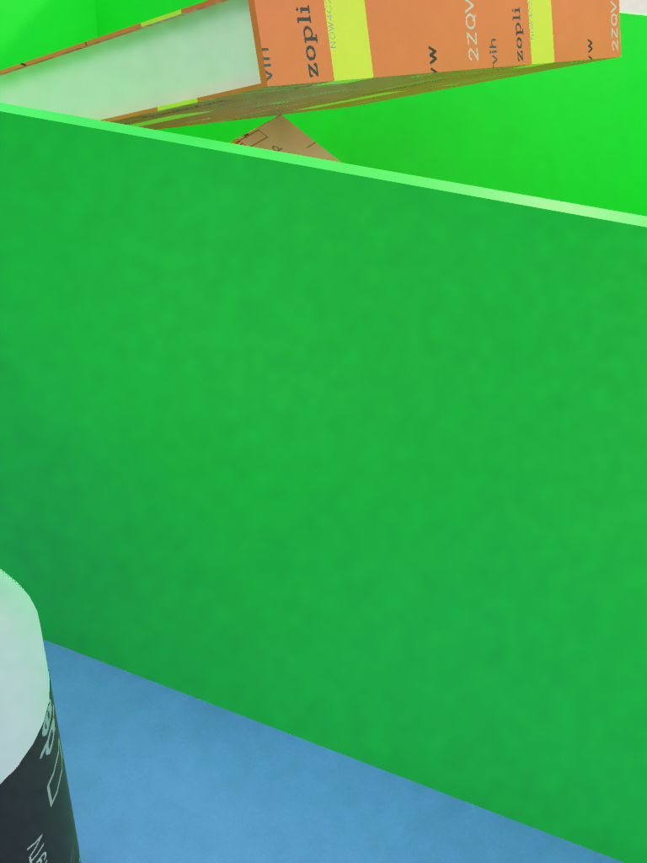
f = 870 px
As for the surface at (543, 657) and the surface at (617, 252), the farther away is the surface at (543, 657).
As far as I can tell, the surface at (457, 63) is 26.0 cm from the camera.
The depth of the surface at (30, 544) is 26.2 cm.
From the viewpoint of this photo, the surface at (537, 78) is 41.7 cm away.
The range from the camera to the surface at (55, 554) is 26.0 cm.
